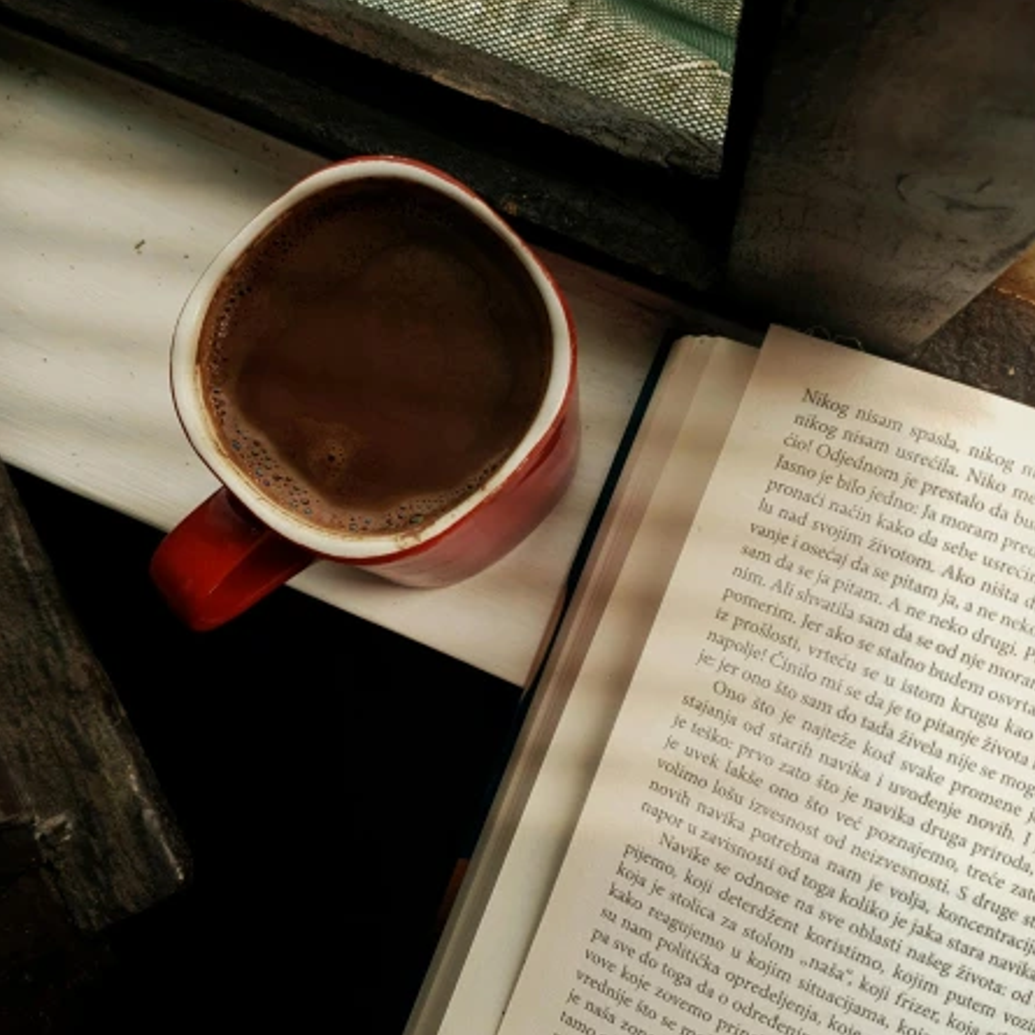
Estimate how far from the lens the white rim of mug located at (x=233, y=470) is. I need it in inches. -> 11 inches
From the viewpoint of this shot, is the book page located at (x=582, y=694) under 7 inches away? Yes or no? -> No
Estimate, in the real 3D scene, the distance from the book page located at (x=582, y=694) to the red ceramic mug located at (x=282, y=540). I need it in inches. -> 3 inches
How far is the white rim of mug located at (x=233, y=470) from pixel (x=468, y=971)? I need it in inches. -> 5 inches
Distance of pixel (x=717, y=1031) from the lens? I need it in inches. -> 13 inches
